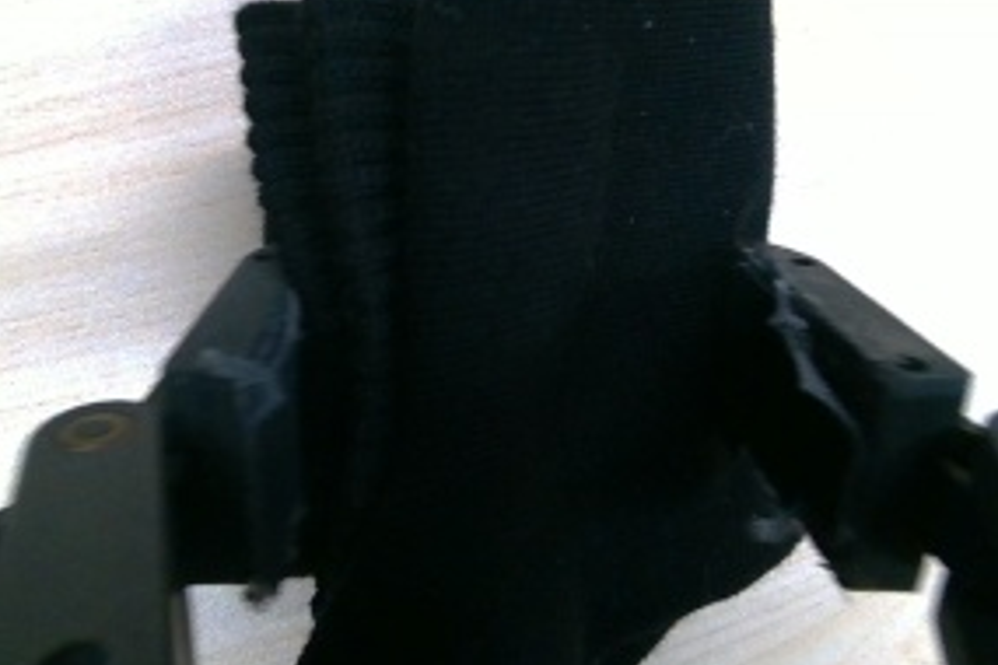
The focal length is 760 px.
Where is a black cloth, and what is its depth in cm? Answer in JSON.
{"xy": [513, 96], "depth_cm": 7.9}
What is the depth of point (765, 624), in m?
0.130
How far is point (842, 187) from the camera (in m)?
0.125
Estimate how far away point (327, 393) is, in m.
0.085
